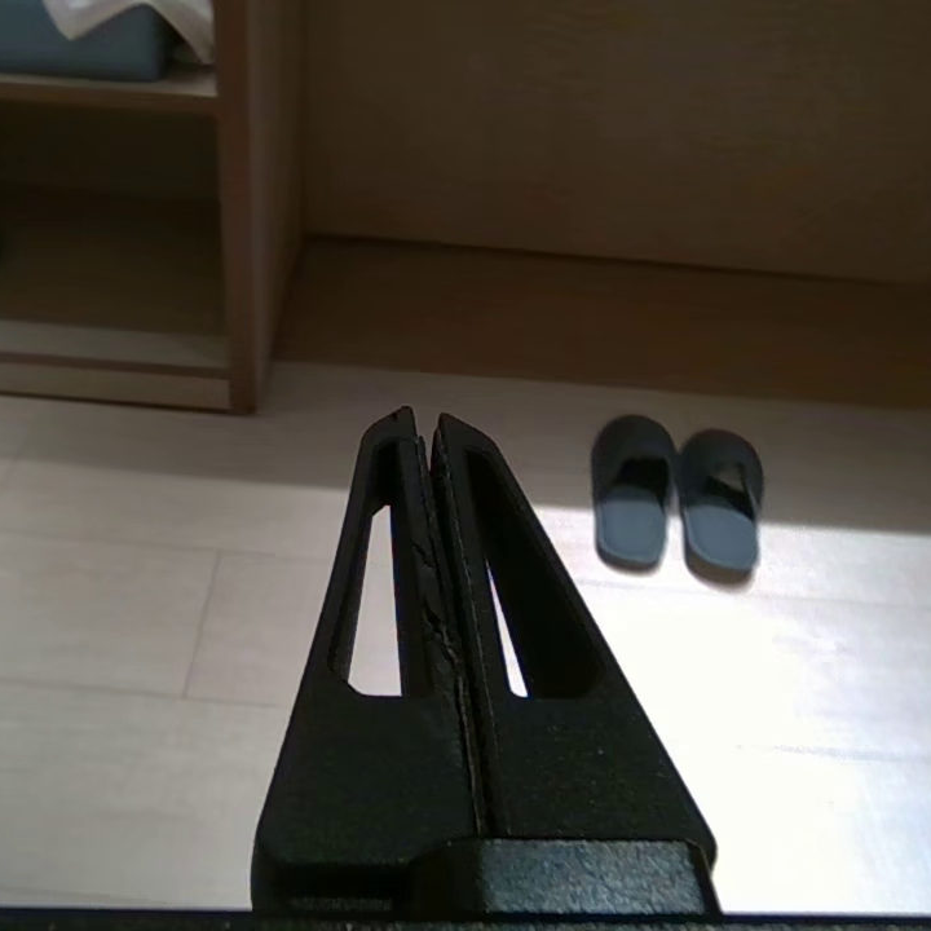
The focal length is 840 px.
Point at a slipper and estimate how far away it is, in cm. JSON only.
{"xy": [636, 444], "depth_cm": 108.0}
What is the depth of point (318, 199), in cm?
150.6
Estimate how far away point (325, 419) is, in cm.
117.1
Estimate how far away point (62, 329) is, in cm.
117.1
